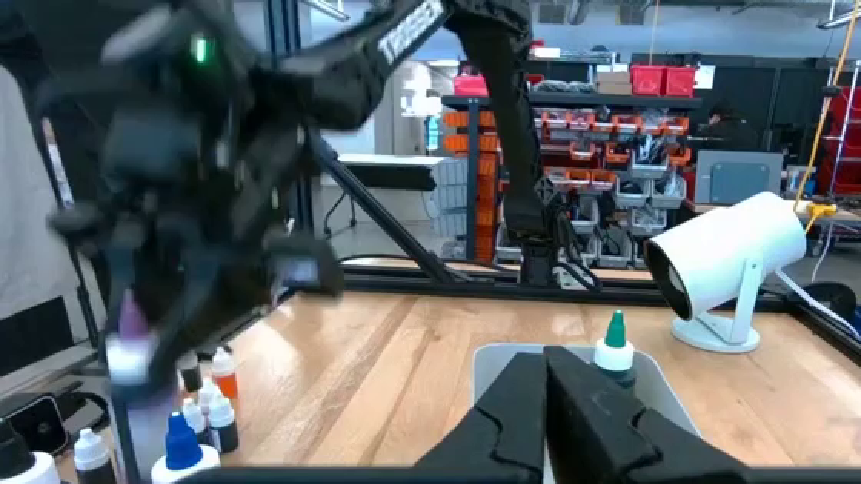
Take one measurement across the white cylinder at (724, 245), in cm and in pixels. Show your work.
Actual size: about 8.6 cm
Opposite edges: (709, 212), (740, 279)
Size in the image = sqrt((740 - 709)^2 + (279 - 212)^2) = 74 px
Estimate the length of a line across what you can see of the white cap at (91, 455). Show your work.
Actual size: about 2.5 cm
Opposite edges: (91, 430), (91, 469)
Size in the image = 469 - 430 = 39 px
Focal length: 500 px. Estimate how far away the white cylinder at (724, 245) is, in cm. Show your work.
Distance from the camera = focal length * actual size / size in the image = 500 * 8.6 / 74 = 58.1 cm
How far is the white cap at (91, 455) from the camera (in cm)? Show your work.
Distance from the camera = focal length * actual size / size in the image = 500 * 2.5 / 39 = 32.1 cm
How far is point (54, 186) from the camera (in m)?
2.025
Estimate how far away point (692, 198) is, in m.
2.207
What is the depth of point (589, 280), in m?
0.756
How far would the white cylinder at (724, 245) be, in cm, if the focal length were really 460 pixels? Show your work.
Distance from the camera = focal length * actual size / size in the image = 460 * 8.6 / 74 = 53.5 cm
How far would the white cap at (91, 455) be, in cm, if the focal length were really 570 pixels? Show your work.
Distance from the camera = focal length * actual size / size in the image = 570 * 2.5 / 39 = 36.5 cm
